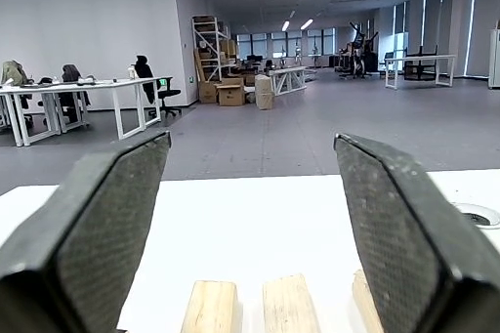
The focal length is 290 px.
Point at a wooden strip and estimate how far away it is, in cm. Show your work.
Pixel: (290, 316)
Edge pixels: (263, 313), (313, 309)
Size in pixels = √((313 − 263)² + (313 − 309)²) = 50 px
True size ≈ 3.6 cm
Distance = focal length × true size / size in pixels = 290 × 3.6 / 50 = 20.9 cm
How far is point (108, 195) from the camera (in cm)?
6.4
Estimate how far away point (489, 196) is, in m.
0.394
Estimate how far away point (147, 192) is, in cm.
8.2
